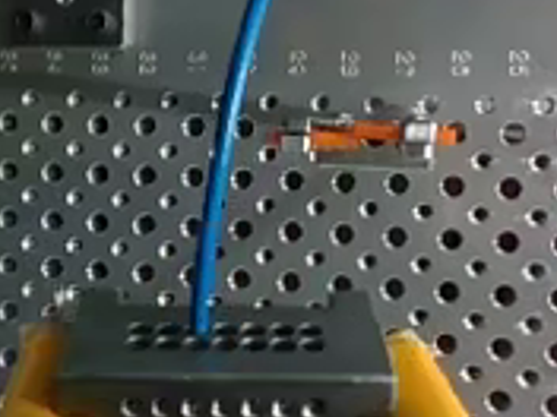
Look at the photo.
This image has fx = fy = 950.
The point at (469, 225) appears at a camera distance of 0.359 m.
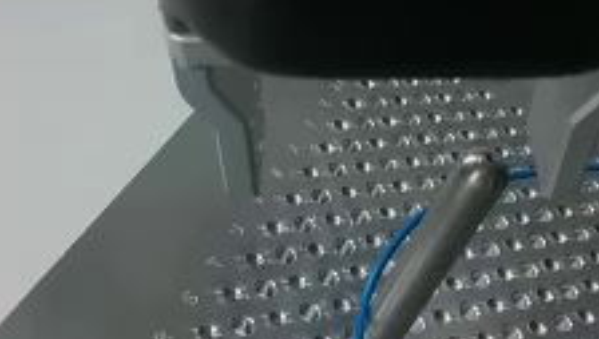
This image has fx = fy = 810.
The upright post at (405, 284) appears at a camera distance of 0.198 m.
